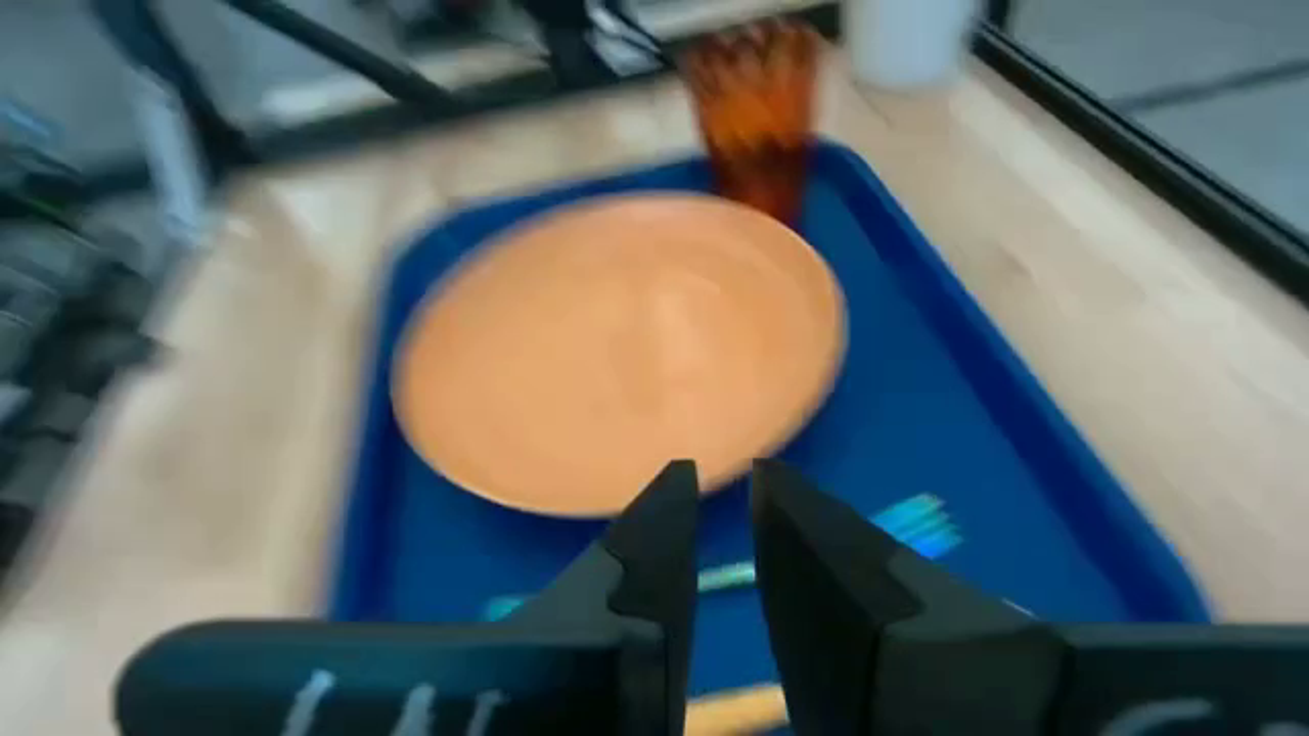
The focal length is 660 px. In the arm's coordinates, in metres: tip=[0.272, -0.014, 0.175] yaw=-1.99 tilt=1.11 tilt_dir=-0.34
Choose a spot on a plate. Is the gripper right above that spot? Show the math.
Plate: pixel (624, 340)
Where the gripper would land: below the image
Error right in the image ≈ -0.059 m
Error up in the image ≈ 0.221 m
Image right, in the arm's axes = (cos(yaw), sin(yaw)) = (cos(-1.99), sin(-1.99)) = (-0.407, -0.913)
Image up, in the arm's axes = (-sin(yaw), cos(yaw)) = (0.913, -0.407)
Move = error right · image right + error up · image up = -0.059 · (-0.407, -0.913) + 0.221 · (0.913, -0.407) = (0.226, -0.036) m
Goal = tip + move = (0.272, -0.014) + (0.226, -0.036) = (0.498, -0.050) m
Distance to move = √(0.226² + (-0.036)²) = 0.229 m
Lined up (within 0.02 m)? 0.229 ≥ 0.02, so no
